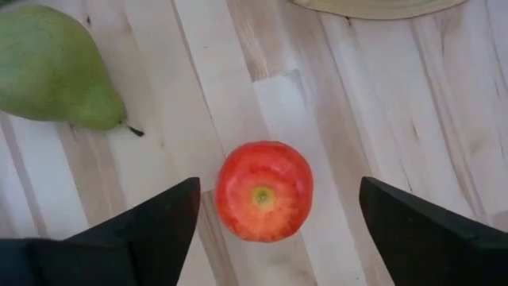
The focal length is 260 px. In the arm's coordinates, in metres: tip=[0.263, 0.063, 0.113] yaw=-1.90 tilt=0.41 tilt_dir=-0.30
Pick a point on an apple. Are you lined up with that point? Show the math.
Apple: at (263, 190)
Spot straight below the gripper: (274, 177)
Offset right in the picture ≈ -0.007 m
Offset up in the picture ≈ -0.008 m
Picture right, in the arm's axes = (cos(yaw), sin(yaw)) = (cos(-1.90), sin(-1.90)) = (-0.323, -0.946)
Picture up, in the arm's axes = (-sin(yaw), cos(yaw)) = (0.946, -0.323)
Move = offset right * picture right + offset up * picture up = -0.007 * (-0.323, -0.946) + (-0.008) * (0.946, -0.323) = (-0.005, 0.009) m
Target = tip + move = (0.263, 0.063) + (-0.005, 0.009) = (0.258, 0.072) m
Length of the move = sqrt((-0.005)^2 + 0.009^2) = 0.010 m
Lined up (within 0.02 m)? 0.010 < 0.02, so yes
